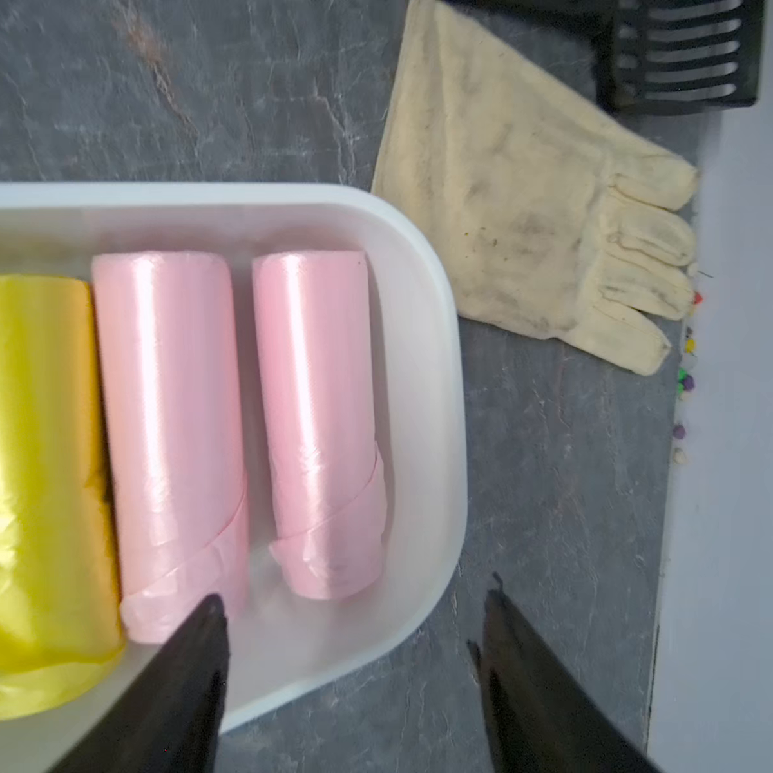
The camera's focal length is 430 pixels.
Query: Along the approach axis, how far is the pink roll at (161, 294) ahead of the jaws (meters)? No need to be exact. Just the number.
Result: 0.07
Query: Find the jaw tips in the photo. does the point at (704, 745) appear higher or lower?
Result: lower
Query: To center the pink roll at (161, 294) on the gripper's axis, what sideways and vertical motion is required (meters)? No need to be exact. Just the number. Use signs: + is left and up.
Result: (+0.06, +0.05)
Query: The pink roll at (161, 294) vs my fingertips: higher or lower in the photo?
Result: higher
